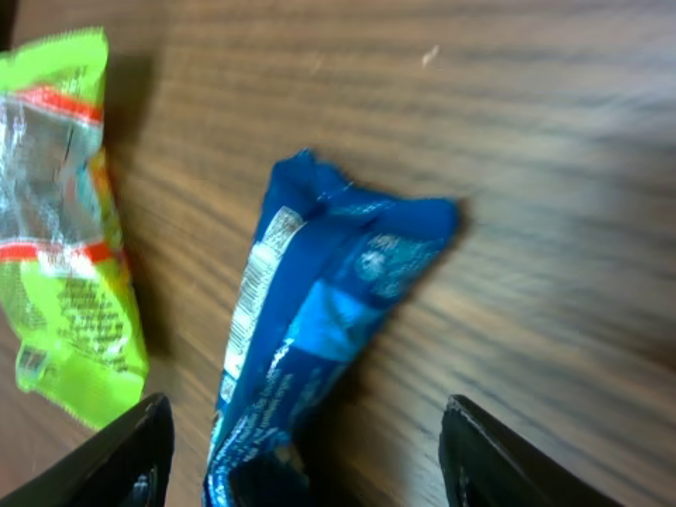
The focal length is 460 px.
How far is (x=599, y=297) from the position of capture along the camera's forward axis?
0.116 meters

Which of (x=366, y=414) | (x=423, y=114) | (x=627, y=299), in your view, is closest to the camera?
(x=627, y=299)

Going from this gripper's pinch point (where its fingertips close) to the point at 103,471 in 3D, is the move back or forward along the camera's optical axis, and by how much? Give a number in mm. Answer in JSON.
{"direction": "back", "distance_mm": 32}

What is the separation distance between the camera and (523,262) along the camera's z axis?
0.406 feet

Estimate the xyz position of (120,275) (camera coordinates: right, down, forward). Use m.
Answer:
(-0.097, 0.010, 0.196)

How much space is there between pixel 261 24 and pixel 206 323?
0.119 meters

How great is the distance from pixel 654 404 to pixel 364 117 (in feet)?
0.350

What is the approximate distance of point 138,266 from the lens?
0.212 meters

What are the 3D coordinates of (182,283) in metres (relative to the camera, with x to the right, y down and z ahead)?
(-0.069, 0.013, 0.197)

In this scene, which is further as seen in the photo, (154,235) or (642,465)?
(154,235)

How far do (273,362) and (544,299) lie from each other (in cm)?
7.4

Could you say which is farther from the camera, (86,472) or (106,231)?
(106,231)

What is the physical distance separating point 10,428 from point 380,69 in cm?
36.4

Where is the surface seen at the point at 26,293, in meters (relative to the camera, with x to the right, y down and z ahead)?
(-0.160, 0.021, 0.221)

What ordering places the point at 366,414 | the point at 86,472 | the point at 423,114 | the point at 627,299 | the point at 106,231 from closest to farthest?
the point at 86,472 → the point at 627,299 → the point at 423,114 → the point at 366,414 → the point at 106,231

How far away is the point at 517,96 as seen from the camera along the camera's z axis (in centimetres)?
12.0

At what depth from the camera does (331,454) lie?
16.3 centimetres

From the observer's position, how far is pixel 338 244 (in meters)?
0.122

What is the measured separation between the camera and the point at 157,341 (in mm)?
211

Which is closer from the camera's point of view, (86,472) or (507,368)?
(86,472)

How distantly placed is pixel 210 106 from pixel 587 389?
15.7 cm

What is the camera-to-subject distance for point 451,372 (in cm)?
13.7

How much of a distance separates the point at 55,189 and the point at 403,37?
0.490 ft

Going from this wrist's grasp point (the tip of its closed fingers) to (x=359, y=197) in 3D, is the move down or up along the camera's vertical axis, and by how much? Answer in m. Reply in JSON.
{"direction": "up", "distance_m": 0.051}

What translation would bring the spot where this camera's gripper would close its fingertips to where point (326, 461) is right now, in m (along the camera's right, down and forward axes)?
(0.003, 0.041, 0.070)

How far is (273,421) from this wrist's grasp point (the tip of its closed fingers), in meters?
0.048

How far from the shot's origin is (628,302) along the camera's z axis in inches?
4.44
